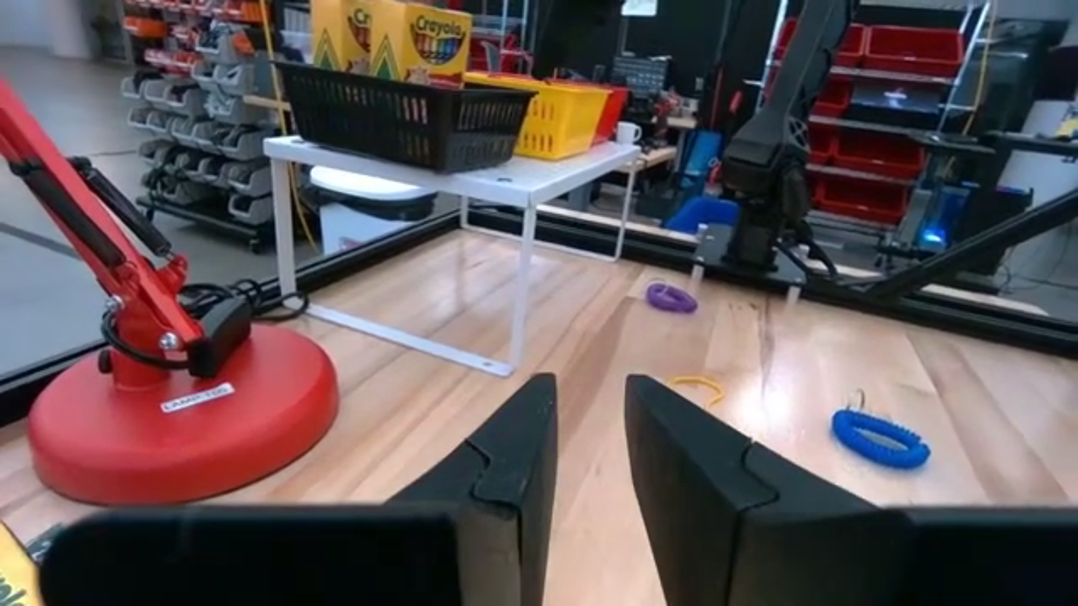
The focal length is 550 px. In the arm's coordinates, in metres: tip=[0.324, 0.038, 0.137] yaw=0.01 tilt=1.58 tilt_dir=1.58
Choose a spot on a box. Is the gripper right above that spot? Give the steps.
Box: at (421, 34)
Spot straight below the gripper: below the picture
Offset right in the picture: about -0.099 m
Offset up in the picture: about 0.290 m
Picture right, in the arm's axes = (cos(yaw), sin(yaw)) = (cos(0.01), sin(0.01)) = (1.000, 0.010)
Picture up, in the arm's axes = (-sin(yaw), cos(yaw)) = (-0.010, 1.000)
Move = offset right * picture right + offset up * picture up = -0.099 * (1.000, 0.010) + 0.290 * (-0.010, 1.000) = (-0.102, 0.289) m
Goal = tip + move = (0.324, 0.038) + (-0.102, 0.289) = (0.222, 0.327) m
Length of the move = sqrt((-0.102)^2 + 0.289^2) = 0.306 m
Lined up (within 0.02 m)? 0.306 >= 0.02, so no
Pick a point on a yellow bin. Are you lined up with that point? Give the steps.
Yellow bin: at (566, 106)
Spot straight below the gripper: below the picture
Offset right in the picture: about 0.002 m
Offset up in the picture: about 0.352 m
Picture right, in the arm's axes = (cos(yaw), sin(yaw)) = (cos(0.01), sin(0.01)) = (1.000, 0.010)
Picture up, in the arm's axes = (-sin(yaw), cos(yaw)) = (-0.010, 1.000)
Move = offset right * picture right + offset up * picture up = 0.002 * (1.000, 0.010) + 0.352 * (-0.010, 1.000) = (-0.002, 0.352) m
Goal = tip + move = (0.324, 0.038) + (-0.002, 0.352) = (0.322, 0.390) m
Length of the move = sqrt((-0.002)^2 + 0.352^2) = 0.352 m
Lined up (within 0.02 m)? 0.352 >= 0.02, so no
